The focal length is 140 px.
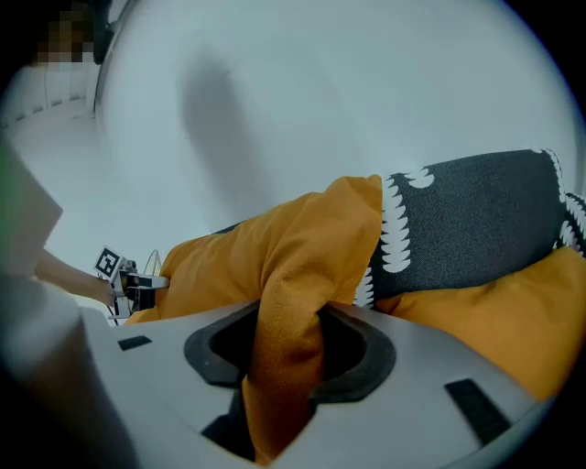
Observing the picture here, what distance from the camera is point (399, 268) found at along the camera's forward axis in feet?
0.64

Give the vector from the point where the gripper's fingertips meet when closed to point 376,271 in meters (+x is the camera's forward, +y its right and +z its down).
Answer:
(0.108, 0.154, 0.020)

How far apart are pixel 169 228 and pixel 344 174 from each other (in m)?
0.83

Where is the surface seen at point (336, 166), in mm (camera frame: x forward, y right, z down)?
(242, 83, -121)

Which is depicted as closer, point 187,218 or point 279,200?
point 279,200

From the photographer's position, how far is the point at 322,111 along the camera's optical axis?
201 millimetres

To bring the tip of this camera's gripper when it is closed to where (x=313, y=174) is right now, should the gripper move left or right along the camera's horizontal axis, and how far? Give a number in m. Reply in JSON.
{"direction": "right", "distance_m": 0.049}

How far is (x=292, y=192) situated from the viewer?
0.976ft

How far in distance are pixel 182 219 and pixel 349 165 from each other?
25.11 inches

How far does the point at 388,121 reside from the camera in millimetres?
172

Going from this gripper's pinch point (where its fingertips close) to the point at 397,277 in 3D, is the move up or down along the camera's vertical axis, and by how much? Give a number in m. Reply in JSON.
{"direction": "down", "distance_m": 0.029}

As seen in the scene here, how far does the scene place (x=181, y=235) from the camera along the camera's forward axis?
57.0 cm

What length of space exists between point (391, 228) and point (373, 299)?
14.1cm

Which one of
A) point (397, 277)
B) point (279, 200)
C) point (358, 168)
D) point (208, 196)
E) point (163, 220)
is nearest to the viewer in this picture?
point (397, 277)

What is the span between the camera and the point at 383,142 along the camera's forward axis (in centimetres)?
19.3

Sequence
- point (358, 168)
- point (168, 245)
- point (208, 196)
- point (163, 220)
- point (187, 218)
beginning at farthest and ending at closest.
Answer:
1. point (168, 245)
2. point (163, 220)
3. point (187, 218)
4. point (208, 196)
5. point (358, 168)

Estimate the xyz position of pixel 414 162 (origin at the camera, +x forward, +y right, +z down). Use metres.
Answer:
(0.186, 0.219, -0.121)

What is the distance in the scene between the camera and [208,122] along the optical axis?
27.1cm

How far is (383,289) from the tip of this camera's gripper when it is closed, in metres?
0.21

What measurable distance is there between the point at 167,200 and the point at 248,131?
0.51 meters

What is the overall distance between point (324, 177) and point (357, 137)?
9.5cm

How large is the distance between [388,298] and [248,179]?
1.295 feet

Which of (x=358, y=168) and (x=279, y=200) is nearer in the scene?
(x=358, y=168)

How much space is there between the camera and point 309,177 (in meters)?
0.27

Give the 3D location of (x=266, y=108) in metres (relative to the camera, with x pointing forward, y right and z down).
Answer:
(0.224, -0.052, -0.246)

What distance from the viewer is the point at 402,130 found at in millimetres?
170

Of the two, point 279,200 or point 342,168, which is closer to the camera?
point 342,168
